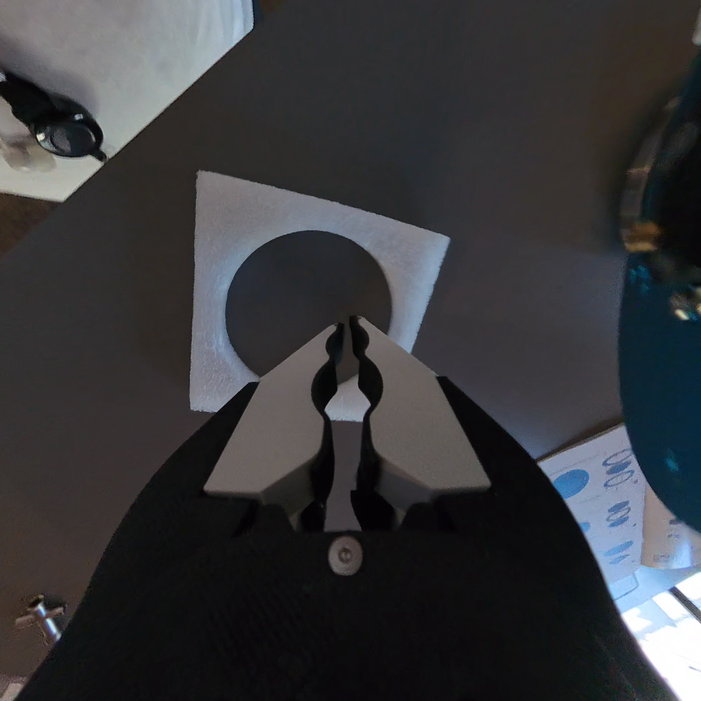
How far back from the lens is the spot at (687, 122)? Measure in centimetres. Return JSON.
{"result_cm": 6.2}
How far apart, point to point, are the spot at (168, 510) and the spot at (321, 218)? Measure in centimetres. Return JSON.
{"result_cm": 12.2}
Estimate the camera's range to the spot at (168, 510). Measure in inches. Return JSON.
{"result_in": 2.4}
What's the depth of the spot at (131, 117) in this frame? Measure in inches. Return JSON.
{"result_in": 6.2}
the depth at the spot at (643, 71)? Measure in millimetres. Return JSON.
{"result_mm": 142}
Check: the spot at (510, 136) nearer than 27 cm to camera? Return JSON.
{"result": true}
